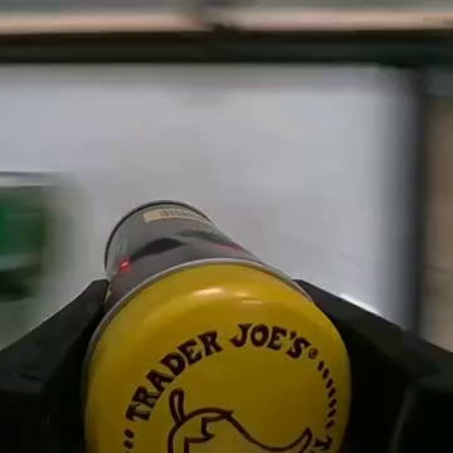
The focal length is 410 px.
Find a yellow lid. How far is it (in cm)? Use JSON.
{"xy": [220, 373], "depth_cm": 6.9}
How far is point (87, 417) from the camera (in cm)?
7.1
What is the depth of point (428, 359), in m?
0.065
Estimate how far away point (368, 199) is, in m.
0.284
